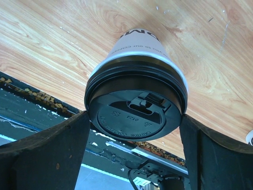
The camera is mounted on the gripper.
1. Tell me which of the takeout coffee cup at column 135, row 103 and the surface at column 31, row 150 is more distant from the lens.
the takeout coffee cup at column 135, row 103
2. Tell me which of the surface at column 129, row 104 and the surface at column 203, row 76 is more distant from the lens.
the surface at column 203, row 76
3. Tell me which of the surface at column 23, row 19 and the surface at column 160, row 129 is more distant from the lens.
the surface at column 23, row 19
4. Tell me which of the surface at column 19, row 71 and the surface at column 226, row 51 is more distant from the lens.
the surface at column 19, row 71
